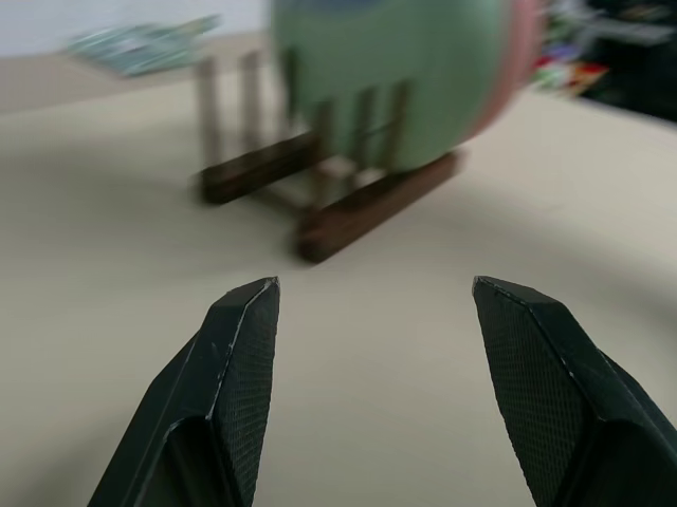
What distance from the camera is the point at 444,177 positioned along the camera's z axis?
1.236 feet

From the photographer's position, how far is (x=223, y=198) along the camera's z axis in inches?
12.03

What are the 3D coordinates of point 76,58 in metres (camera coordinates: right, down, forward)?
(-0.350, -0.265, 0.552)

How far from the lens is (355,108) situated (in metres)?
0.296

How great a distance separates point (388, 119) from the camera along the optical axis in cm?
28.7

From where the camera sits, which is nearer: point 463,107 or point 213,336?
point 213,336

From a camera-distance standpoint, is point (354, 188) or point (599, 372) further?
point (354, 188)

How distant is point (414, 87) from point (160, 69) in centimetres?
41.5

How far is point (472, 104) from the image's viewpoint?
0.278m

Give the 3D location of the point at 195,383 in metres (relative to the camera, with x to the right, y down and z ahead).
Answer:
(-0.022, 0.019, 0.063)

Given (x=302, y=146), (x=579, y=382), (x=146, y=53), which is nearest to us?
(x=579, y=382)

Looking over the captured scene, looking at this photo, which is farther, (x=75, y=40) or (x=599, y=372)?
(x=75, y=40)

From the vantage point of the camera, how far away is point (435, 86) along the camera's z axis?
27.0cm

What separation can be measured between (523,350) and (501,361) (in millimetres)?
13

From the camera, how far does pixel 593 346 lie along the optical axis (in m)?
0.068

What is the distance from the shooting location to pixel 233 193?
0.311 meters

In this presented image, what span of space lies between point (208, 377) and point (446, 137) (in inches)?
10.70

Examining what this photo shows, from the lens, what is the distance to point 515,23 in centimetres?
27.5

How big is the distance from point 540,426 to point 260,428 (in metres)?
0.051

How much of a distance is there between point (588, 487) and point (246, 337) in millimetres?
60

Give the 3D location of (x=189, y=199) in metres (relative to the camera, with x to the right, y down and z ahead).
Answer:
(-0.109, -0.042, 0.307)

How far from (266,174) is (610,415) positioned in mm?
300

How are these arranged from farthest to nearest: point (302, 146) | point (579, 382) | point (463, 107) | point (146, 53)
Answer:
point (146, 53) > point (302, 146) > point (463, 107) > point (579, 382)
